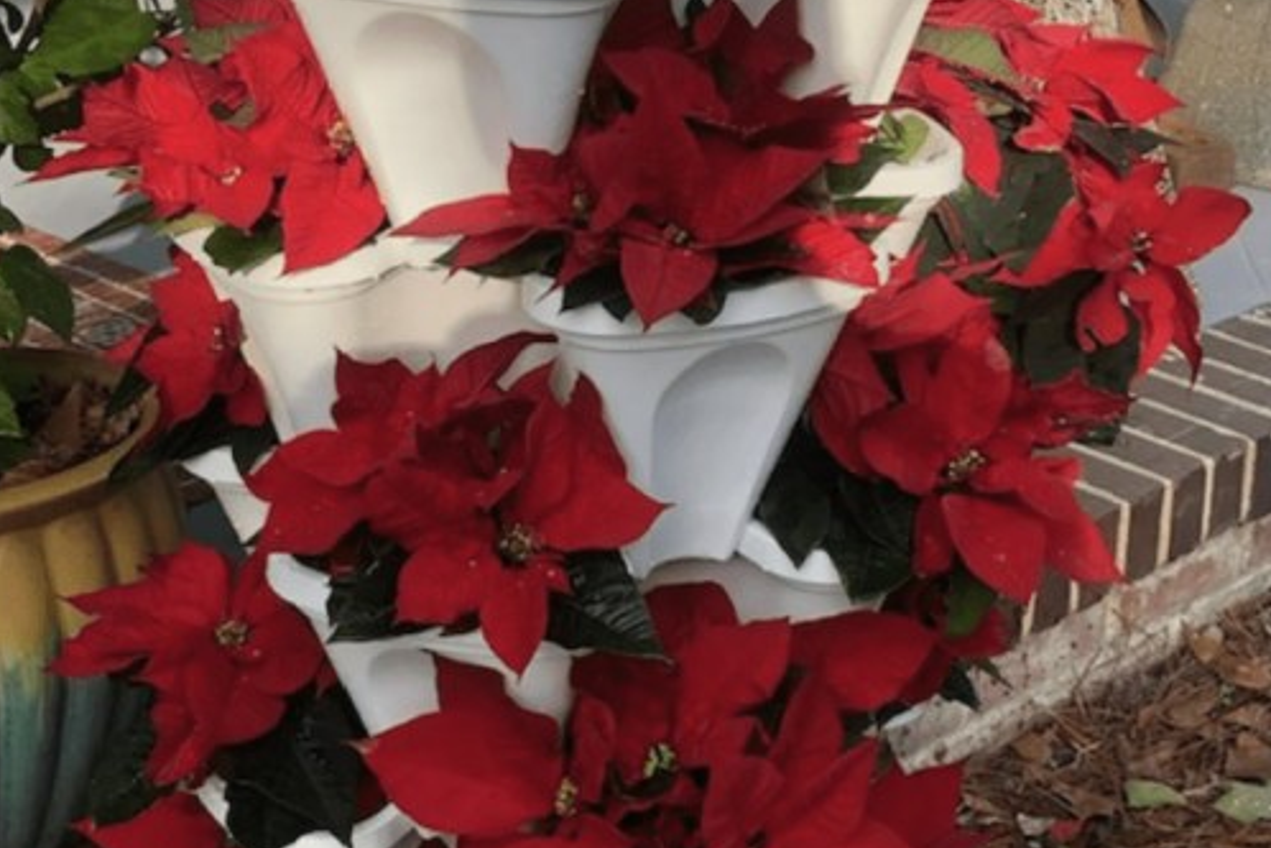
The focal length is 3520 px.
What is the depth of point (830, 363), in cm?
202.1
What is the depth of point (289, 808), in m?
2.10
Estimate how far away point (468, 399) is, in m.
1.93
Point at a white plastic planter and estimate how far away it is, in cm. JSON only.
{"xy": [447, 49], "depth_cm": 190.2}
